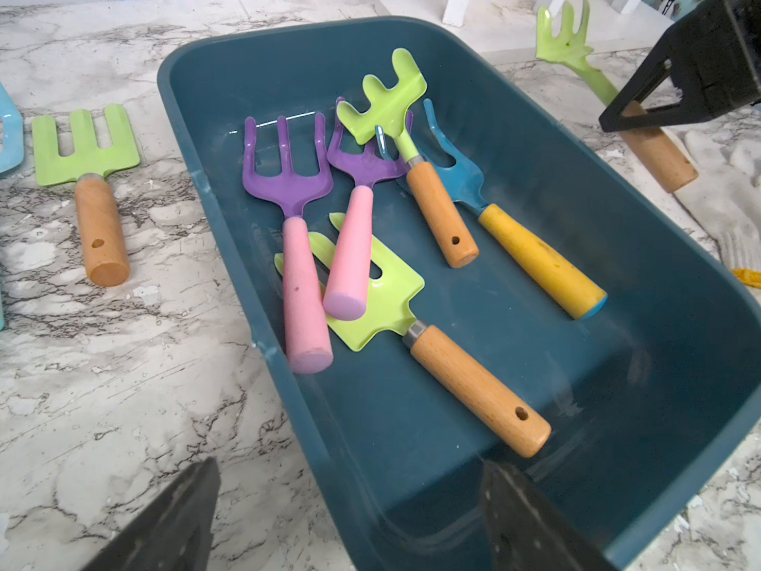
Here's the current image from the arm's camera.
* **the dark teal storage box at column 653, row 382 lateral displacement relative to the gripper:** right: 18.6 cm
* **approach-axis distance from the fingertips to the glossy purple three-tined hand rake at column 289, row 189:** 20.3 cm
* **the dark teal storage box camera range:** 21.0 cm
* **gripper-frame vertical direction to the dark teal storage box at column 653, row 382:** down
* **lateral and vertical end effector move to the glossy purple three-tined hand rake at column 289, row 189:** left: 4.4 cm / up: 2.6 cm
